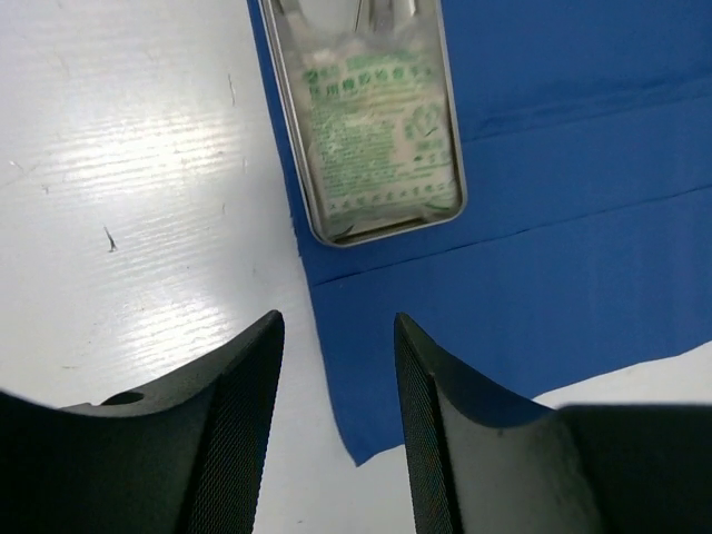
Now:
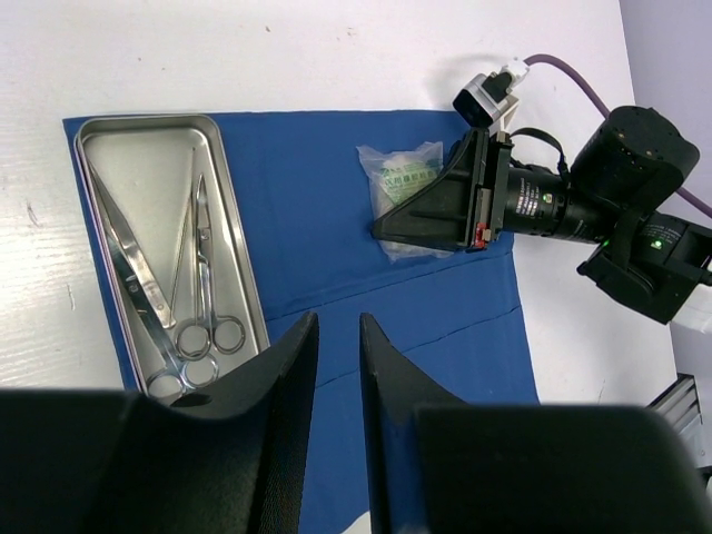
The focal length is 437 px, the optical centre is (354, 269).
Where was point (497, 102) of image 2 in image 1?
out of view
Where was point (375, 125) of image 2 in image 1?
out of view
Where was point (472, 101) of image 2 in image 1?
out of view
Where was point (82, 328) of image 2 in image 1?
[247, 129]
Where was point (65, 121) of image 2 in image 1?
out of view
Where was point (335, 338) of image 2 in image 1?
[537, 177]
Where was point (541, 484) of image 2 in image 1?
on the gripper
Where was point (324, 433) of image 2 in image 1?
[510, 292]
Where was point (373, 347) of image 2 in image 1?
on the gripper
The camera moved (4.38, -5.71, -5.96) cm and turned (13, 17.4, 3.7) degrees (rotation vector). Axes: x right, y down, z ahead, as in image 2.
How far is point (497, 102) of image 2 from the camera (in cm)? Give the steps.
Match in image 1: out of view, so can't triangulate
Depth by eye ≈ 38.3 cm
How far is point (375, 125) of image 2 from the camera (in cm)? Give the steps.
Match in image 1: out of view, so can't triangulate
Depth by eye ≈ 41.2 cm
